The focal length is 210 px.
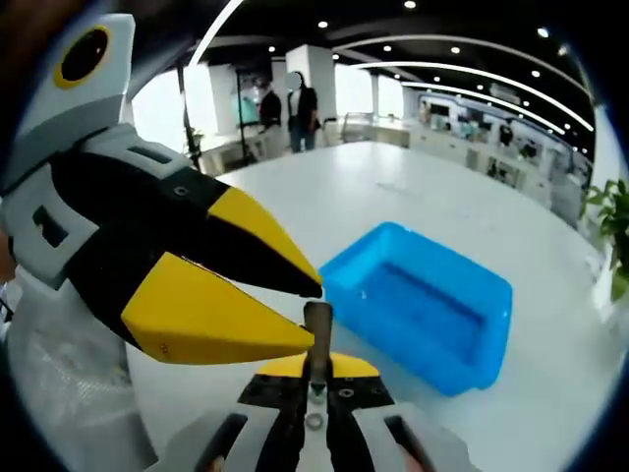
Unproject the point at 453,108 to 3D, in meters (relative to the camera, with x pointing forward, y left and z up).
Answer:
(3.366, -3.342, 3.469)

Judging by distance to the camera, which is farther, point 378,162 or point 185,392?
point 378,162

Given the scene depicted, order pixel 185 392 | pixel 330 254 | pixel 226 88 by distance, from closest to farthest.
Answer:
1. pixel 185 392
2. pixel 330 254
3. pixel 226 88

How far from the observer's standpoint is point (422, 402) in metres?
0.121

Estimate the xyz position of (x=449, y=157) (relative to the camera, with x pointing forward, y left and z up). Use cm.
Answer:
(187.0, -152.9, 106.6)

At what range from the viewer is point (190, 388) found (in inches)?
5.26

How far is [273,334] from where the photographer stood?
0.209 feet

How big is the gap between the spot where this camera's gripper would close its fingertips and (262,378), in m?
0.059

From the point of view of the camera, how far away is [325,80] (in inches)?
111.73

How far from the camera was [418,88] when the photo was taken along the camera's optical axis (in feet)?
12.600

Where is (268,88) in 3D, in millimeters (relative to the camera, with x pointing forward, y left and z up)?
(1697, 521, 1735)

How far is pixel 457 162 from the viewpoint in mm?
1823

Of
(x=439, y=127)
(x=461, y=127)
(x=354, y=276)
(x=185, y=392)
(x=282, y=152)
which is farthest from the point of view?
(x=439, y=127)

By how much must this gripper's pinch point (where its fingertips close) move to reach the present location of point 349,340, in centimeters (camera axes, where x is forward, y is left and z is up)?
(5.3, -2.6, -2.2)

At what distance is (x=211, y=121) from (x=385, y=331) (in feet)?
12.816

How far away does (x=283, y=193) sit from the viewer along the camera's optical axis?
45.5cm

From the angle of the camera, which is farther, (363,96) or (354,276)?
(363,96)

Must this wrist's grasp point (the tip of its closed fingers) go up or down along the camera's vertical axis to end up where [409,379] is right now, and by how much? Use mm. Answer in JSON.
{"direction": "down", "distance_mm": 49}

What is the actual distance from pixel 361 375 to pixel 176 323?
73mm

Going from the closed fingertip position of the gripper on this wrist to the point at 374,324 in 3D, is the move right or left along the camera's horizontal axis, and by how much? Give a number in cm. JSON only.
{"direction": "right", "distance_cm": 4.1}

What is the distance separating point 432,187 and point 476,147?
2224 millimetres

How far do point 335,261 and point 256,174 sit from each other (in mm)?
522

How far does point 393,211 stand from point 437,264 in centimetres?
18.5

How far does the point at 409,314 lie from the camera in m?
0.192

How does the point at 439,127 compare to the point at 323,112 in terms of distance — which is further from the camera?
the point at 439,127

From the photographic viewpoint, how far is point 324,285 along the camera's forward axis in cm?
17.4

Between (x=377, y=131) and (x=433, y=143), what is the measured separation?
1053mm
